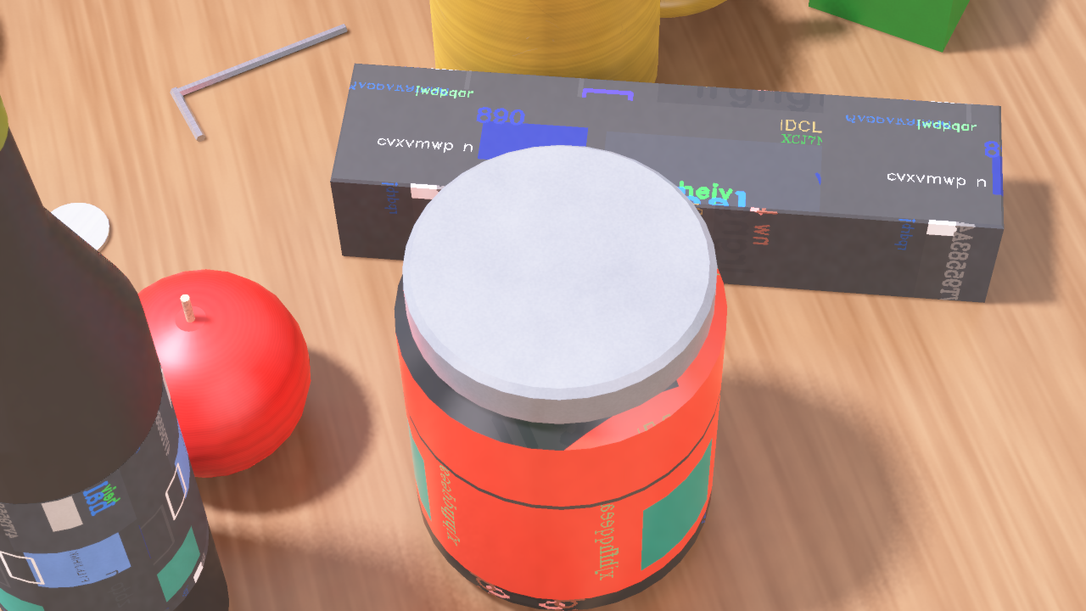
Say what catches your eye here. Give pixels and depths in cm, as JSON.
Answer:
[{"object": "jar", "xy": [562, 374], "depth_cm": 51.7}]

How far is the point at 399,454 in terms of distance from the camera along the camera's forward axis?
637 millimetres

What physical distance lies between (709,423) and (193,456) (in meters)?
0.148

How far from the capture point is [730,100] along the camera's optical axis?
66.2 centimetres

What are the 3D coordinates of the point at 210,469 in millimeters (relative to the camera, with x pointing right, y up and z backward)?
(-95, -47, -608)

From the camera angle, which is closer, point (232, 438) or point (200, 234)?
point (232, 438)

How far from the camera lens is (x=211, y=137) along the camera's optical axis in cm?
70.9

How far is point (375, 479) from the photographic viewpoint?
0.632 meters

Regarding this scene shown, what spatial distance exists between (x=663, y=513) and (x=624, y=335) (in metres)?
0.071

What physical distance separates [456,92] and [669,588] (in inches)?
6.71

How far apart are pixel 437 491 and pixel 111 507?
101 mm

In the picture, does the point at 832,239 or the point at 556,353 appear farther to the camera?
the point at 832,239

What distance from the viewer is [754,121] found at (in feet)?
2.154

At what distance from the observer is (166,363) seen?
593 millimetres

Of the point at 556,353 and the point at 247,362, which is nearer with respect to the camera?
the point at 556,353

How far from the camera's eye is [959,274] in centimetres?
65.3

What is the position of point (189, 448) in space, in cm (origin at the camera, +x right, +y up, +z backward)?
(-10.0, -4.0, -59.8)

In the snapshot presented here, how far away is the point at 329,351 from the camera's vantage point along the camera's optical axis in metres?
0.659
